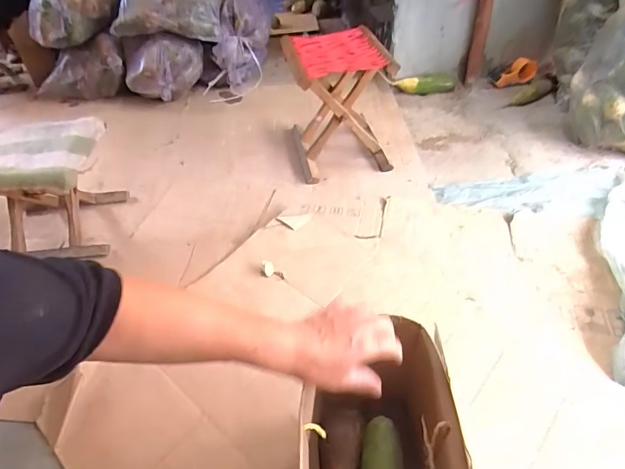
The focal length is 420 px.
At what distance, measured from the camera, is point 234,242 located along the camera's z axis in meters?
1.067

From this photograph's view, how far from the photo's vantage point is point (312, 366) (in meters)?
0.407

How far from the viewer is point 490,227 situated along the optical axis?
1.054 m

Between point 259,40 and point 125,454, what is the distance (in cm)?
156.7

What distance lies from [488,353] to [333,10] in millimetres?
2338

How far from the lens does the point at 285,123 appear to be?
5.039ft

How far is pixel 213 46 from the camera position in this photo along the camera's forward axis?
1671mm

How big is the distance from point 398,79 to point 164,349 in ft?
4.975

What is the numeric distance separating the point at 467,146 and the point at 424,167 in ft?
0.594

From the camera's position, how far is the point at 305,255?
3.236ft

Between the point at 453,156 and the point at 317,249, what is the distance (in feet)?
1.941

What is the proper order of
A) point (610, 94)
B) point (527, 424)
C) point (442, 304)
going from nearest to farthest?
point (527, 424) → point (442, 304) → point (610, 94)

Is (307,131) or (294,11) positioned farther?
(294,11)

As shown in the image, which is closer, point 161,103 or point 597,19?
point 597,19

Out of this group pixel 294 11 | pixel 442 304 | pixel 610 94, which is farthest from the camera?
pixel 294 11

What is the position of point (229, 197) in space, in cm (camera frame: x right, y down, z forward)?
(-24.0, -10.8, 122.3)

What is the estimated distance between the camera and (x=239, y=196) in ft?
3.972

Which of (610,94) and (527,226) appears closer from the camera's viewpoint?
(527,226)

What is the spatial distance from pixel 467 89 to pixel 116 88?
1413mm

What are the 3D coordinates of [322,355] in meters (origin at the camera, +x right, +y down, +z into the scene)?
(0.010, 0.118, 0.410)

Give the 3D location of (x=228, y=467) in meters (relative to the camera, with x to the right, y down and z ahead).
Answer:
(-0.136, 0.376, 0.680)

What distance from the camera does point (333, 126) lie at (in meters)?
1.234

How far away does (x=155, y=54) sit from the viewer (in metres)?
1.600
